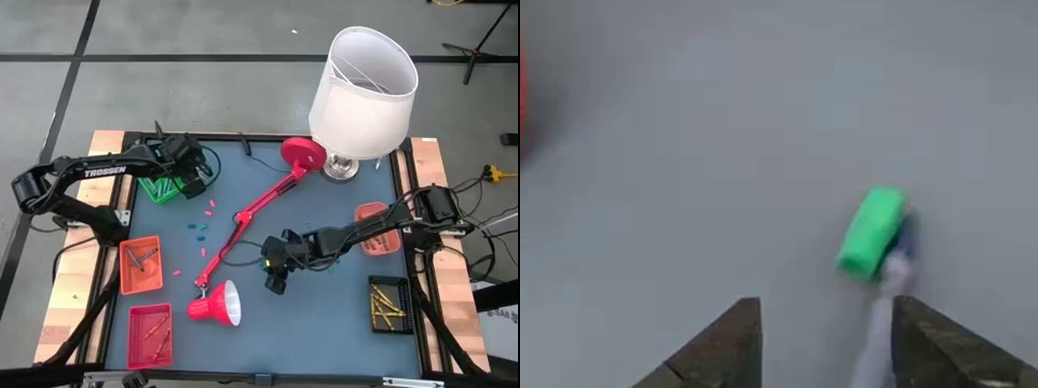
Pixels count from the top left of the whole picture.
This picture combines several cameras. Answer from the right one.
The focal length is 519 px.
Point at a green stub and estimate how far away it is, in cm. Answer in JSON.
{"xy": [874, 233], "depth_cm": 12.7}
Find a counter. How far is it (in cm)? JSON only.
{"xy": [750, 111], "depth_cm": 15.2}
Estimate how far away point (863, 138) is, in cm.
14.3
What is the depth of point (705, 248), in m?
0.146
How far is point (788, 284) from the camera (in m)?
0.139
